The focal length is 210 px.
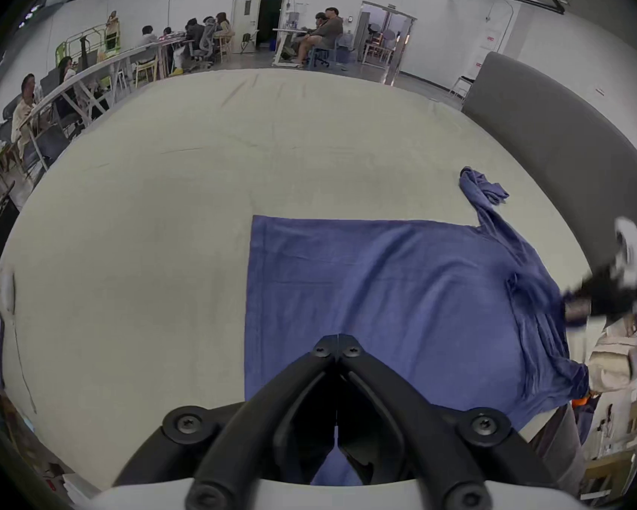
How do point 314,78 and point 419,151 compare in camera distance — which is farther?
point 314,78

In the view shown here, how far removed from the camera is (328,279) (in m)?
0.229

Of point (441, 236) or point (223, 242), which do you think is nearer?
point (223, 242)

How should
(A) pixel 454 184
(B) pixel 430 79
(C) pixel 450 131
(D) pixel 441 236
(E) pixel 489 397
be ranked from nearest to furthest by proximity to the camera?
(E) pixel 489 397 < (D) pixel 441 236 < (A) pixel 454 184 < (C) pixel 450 131 < (B) pixel 430 79

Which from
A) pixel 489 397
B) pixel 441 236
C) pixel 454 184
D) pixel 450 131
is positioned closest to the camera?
pixel 489 397

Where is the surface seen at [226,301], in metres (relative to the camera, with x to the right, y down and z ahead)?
(-0.092, 0.047, 0.202)

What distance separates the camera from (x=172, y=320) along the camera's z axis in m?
0.180

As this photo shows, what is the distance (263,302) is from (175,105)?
2.219 feet

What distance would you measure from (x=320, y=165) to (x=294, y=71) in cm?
86.5

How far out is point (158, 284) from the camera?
0.195 meters

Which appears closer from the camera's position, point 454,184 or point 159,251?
point 159,251

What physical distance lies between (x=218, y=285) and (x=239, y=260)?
0.119ft

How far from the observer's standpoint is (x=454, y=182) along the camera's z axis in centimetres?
39.0

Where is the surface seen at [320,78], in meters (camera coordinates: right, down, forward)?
(-0.009, -0.764, 0.721)

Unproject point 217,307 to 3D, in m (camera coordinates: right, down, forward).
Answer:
(-0.101, 0.053, 0.197)

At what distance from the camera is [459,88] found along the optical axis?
4653 millimetres

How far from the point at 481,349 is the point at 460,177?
1.240 feet

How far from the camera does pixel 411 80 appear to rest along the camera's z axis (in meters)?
4.418

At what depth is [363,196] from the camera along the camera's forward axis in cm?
31.2

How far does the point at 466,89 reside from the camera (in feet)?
14.507

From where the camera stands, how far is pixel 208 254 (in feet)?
0.738

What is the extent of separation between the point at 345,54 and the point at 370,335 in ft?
19.921

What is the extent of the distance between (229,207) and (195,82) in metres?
0.842
